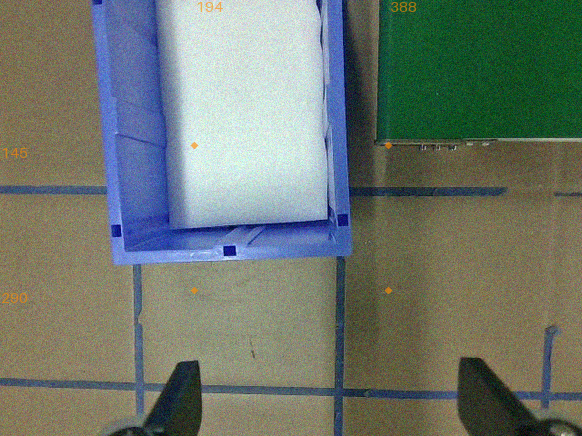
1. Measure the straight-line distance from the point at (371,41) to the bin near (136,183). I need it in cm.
Approximately 29.2 centimeters
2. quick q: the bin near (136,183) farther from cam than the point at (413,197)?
No
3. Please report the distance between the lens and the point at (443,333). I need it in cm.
Approximately 48.7 centimeters
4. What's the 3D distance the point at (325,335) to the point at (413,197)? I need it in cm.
Approximately 19.0 centimeters
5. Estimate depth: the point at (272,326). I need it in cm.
Approximately 49.9 centimeters
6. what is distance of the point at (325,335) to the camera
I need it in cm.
Approximately 49.6 centimeters
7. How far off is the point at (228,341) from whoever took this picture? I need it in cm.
Approximately 50.4 centimeters
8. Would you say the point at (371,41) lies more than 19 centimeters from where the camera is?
Yes
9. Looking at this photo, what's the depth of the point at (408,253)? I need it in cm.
Approximately 48.1 centimeters
